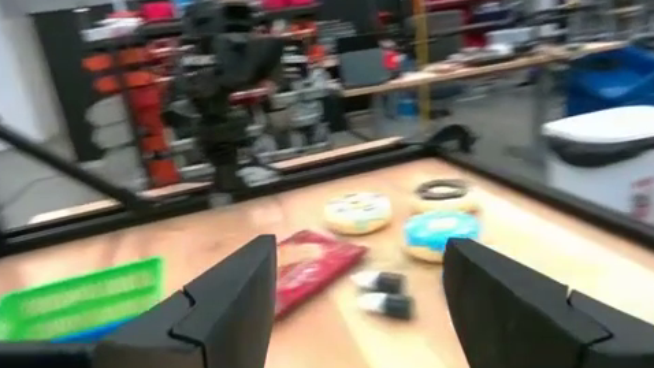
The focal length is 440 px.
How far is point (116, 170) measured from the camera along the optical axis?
2.719m

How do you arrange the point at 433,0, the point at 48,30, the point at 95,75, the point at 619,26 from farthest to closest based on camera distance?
the point at 619,26, the point at 433,0, the point at 48,30, the point at 95,75

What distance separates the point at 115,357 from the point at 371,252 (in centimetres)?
48.2

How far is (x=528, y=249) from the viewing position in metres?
0.468

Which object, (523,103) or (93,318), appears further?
(523,103)

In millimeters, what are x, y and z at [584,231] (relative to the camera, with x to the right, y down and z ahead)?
(279, 52, 485)

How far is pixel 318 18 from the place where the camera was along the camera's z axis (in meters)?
2.293

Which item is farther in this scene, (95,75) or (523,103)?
(523,103)

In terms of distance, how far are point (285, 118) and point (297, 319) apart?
6.622 feet

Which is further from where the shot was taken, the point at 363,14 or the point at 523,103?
the point at 363,14

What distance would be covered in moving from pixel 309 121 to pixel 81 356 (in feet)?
7.699

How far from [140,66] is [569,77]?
8.921 feet

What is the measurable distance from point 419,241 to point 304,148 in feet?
6.391

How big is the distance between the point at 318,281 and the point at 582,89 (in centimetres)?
305.6

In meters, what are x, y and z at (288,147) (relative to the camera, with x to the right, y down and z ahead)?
(-0.211, -0.199, 2.378)

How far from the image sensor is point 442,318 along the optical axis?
1.263 ft

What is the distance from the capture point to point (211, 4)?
1.924ft

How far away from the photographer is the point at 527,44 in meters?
2.715

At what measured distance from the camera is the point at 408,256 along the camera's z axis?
0.489 meters

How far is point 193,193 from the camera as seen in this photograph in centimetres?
73.1

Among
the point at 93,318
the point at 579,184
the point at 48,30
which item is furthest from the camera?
the point at 48,30

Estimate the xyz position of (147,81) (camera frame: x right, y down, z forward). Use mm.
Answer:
(-1012, -577, 2451)

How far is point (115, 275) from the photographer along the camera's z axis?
1.439 feet
